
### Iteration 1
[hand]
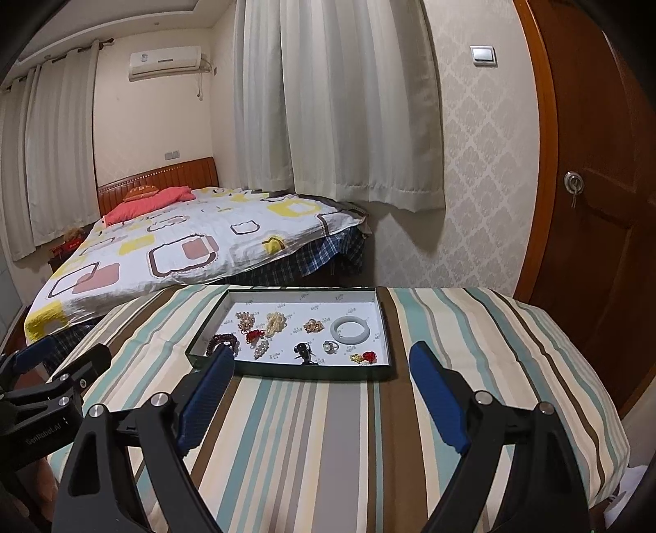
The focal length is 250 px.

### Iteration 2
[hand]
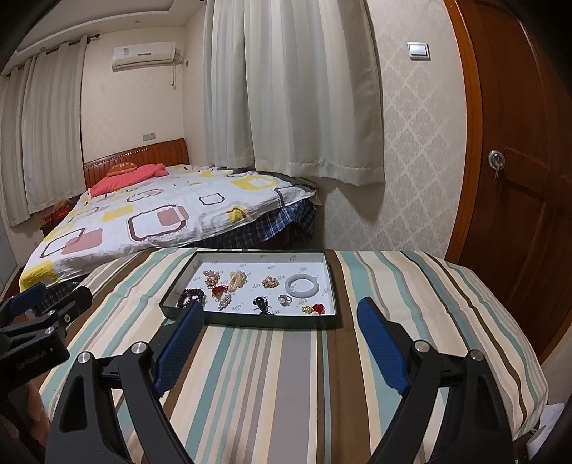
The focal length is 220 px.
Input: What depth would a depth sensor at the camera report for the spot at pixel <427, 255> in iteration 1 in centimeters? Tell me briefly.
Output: 95.8 cm, roughly.
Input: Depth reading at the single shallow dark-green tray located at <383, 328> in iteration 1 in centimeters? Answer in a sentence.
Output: The depth is 41.7 cm.
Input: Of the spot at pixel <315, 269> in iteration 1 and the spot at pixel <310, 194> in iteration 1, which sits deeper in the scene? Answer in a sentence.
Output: That would be the spot at pixel <310, 194> in iteration 1.
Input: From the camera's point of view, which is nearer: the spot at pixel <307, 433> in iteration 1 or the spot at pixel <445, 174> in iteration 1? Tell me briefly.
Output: Looks like the spot at pixel <307, 433> in iteration 1.
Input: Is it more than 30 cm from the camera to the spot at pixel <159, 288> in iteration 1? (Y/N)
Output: Y.
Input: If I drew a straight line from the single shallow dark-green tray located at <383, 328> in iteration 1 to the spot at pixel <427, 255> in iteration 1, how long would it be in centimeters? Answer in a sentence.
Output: The distance is about 66.0 cm.
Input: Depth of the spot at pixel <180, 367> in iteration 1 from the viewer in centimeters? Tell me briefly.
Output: Roughly 37.9 cm.
